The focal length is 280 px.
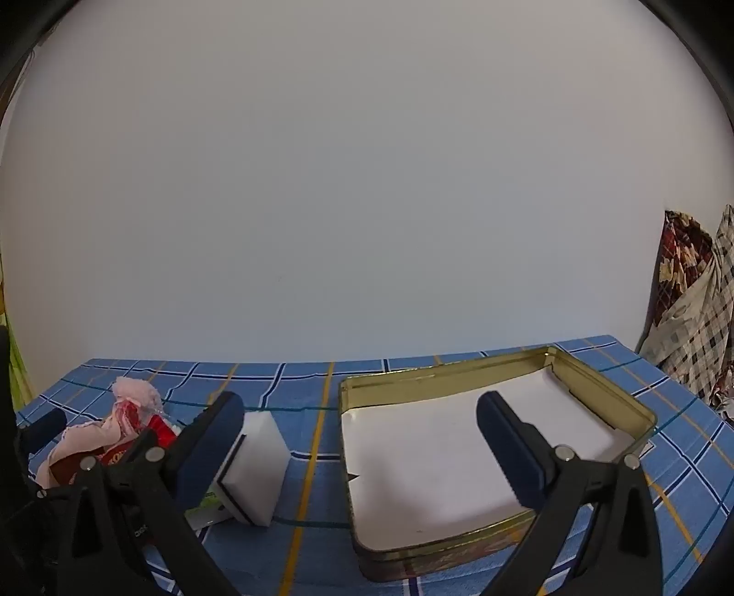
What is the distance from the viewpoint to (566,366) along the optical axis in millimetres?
279

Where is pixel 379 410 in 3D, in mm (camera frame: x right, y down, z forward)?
(20, 108, 295)

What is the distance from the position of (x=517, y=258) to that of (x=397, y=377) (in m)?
0.269

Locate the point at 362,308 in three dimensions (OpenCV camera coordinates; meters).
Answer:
(0.002, -0.005, 0.406)

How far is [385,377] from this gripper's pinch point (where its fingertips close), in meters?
0.170

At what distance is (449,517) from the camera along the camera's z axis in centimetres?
16.0

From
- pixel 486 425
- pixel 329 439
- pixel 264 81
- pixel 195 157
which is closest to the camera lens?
pixel 486 425

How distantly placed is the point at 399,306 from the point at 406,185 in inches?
6.74

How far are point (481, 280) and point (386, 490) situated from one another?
320mm

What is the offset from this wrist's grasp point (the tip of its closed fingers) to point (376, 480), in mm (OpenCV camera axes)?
(12, 103, 72)

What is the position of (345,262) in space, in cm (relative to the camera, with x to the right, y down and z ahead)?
(-2.1, -6.7, 38.5)

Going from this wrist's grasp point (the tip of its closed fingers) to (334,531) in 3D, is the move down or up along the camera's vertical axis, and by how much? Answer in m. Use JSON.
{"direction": "down", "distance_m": 0.124}

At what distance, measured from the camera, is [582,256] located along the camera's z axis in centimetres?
37.8

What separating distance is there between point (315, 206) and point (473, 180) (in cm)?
22.7

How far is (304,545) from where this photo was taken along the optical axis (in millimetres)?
144

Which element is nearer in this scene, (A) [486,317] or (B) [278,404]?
(B) [278,404]

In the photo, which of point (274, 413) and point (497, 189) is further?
point (497, 189)

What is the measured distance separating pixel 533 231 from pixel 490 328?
0.173 m

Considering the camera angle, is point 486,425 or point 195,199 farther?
point 195,199

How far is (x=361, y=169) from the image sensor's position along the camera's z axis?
0.346m

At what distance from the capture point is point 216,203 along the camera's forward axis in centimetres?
35.5

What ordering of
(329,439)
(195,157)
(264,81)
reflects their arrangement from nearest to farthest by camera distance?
(329,439) → (264,81) → (195,157)

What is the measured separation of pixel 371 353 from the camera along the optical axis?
42.7 centimetres

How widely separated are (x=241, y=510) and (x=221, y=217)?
0.371 meters

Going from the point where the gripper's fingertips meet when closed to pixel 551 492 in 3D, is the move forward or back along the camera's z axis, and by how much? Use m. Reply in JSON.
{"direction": "back", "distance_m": 0.083}

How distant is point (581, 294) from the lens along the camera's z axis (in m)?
0.400

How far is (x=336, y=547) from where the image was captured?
0.475 feet
